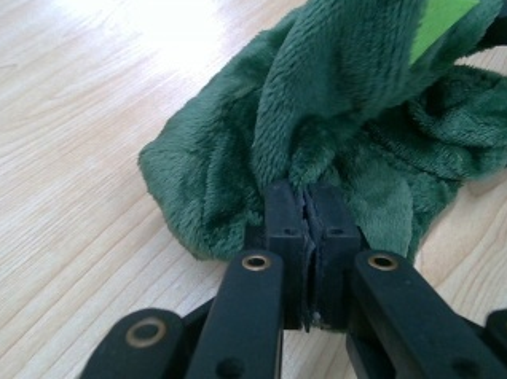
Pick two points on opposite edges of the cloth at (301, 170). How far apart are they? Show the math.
Real size: about 12.9 cm
Endpoints: (194, 255), (487, 27)
Apparent size = sqrt((487 - 194)^2 + (255 - 27)^2) = 371 px
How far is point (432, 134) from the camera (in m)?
0.147
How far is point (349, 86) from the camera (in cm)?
10.5
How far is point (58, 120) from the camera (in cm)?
20.6
